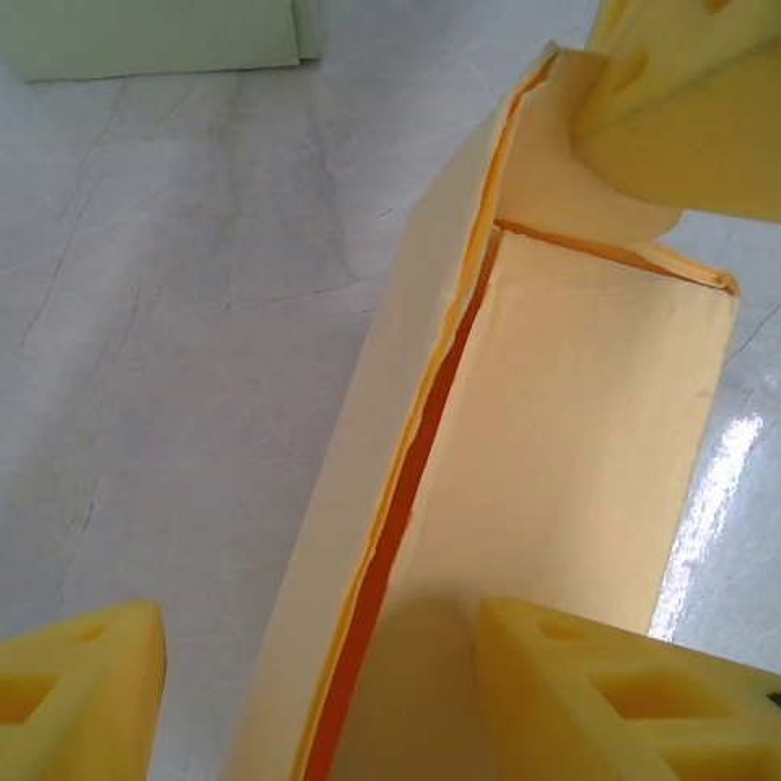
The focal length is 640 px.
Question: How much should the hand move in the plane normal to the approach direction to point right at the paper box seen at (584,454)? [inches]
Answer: right: 1.5 inches, then up: 0.9 inches

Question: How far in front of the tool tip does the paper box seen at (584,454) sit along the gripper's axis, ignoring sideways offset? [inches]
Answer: 0.5 inches

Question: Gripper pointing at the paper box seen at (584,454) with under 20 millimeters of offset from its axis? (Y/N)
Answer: N

